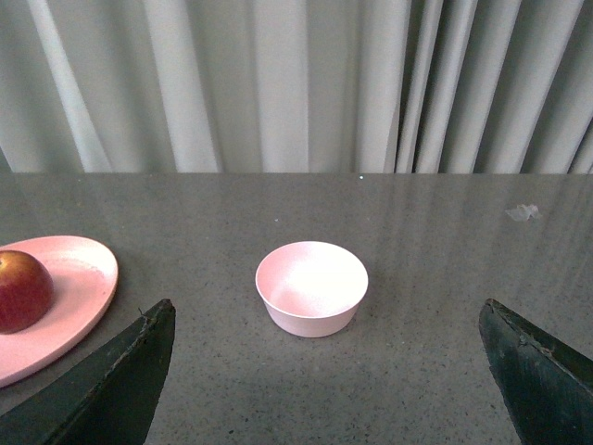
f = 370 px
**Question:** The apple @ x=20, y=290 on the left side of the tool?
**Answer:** yes

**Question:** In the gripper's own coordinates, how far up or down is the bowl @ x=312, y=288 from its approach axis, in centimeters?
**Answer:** In gripper coordinates, the vertical correction needed to align with the bowl @ x=312, y=288 is 21.9 centimeters down.

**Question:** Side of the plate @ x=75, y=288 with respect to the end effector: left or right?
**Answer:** Left, I think.

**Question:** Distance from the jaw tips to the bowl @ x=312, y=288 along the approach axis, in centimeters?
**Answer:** About 27.4 centimeters.

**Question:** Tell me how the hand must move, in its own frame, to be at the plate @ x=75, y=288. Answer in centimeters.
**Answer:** You'd move 27.5 centimeters left, 21.5 centimeters down and 26.6 centimeters forward.

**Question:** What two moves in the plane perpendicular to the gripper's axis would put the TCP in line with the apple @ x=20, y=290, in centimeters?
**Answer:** Move 28.9 centimeters left and 17.2 centimeters down.

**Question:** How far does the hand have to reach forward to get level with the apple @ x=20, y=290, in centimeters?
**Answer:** Close to 21.2 centimeters.

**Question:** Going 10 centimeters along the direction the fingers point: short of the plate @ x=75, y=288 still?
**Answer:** yes

